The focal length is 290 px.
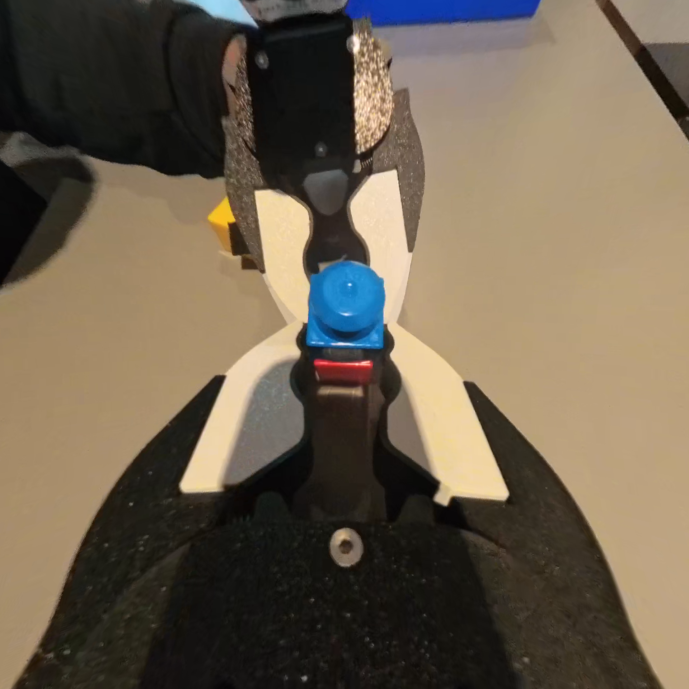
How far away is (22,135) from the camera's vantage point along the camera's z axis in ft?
0.981

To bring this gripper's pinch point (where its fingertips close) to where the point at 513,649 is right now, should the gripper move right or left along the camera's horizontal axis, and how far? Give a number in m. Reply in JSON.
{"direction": "right", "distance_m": 0.023}

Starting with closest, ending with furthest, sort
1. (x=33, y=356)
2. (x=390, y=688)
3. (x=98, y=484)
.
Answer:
(x=390, y=688) < (x=98, y=484) < (x=33, y=356)

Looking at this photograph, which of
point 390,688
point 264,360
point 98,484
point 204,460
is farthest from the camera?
point 98,484

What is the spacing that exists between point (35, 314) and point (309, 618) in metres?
0.287

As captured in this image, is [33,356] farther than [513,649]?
Yes

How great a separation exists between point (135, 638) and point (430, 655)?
0.040 m

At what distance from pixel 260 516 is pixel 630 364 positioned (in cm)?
24.3

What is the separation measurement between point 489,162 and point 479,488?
30.4 centimetres

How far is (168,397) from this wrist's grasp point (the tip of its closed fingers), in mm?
129

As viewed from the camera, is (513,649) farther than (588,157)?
No

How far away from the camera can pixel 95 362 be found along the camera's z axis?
0.197m

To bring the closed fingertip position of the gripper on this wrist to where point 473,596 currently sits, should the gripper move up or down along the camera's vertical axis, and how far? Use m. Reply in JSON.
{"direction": "down", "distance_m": 0.048}

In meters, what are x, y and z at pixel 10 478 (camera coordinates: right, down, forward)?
(-0.196, 0.078, 0.169)

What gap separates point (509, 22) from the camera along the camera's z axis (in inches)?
14.31

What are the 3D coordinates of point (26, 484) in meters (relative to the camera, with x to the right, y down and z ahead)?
(-0.185, 0.081, 0.168)

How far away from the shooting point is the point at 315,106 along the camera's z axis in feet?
0.434

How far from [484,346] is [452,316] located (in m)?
0.030

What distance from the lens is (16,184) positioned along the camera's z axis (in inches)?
9.72

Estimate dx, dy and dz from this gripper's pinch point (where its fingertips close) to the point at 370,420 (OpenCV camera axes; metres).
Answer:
(0.017, 0.057, 0.036)

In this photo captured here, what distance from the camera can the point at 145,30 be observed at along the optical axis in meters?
0.200

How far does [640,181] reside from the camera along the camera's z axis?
252 mm

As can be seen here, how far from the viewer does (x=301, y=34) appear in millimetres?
124

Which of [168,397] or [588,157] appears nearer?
[168,397]

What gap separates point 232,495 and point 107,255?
0.857 ft

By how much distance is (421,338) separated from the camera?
19.9cm

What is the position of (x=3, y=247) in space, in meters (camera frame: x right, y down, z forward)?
(-0.280, -0.080, 0.237)
